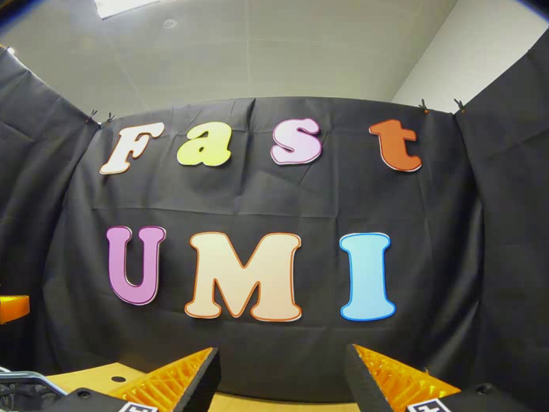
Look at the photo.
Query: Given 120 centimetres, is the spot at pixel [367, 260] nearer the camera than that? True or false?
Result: True.
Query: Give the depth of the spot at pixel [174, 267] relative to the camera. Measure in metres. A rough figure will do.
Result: 0.75 metres.
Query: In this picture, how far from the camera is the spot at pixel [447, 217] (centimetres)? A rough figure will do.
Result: 75 centimetres.
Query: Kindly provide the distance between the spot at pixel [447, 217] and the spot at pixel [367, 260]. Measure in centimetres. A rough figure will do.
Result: 36 centimetres.
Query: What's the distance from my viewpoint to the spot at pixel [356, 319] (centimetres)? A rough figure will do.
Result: 66 centimetres.
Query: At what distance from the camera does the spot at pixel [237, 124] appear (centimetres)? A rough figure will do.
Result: 101 centimetres.
